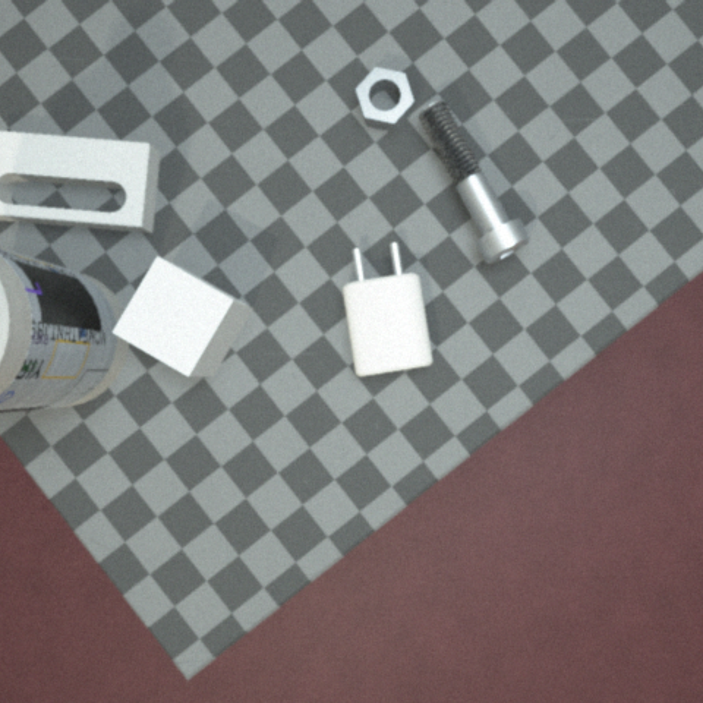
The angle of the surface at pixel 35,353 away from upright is 0 deg.
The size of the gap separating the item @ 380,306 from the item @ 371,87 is 2 inches.
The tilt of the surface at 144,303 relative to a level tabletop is 0 deg.
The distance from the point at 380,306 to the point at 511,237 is 3 inches.
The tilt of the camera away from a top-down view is 5 deg.
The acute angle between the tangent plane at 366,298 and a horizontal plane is 0 deg.
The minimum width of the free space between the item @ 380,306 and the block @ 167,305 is 2 inches.
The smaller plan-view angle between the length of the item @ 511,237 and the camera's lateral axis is 62 deg.
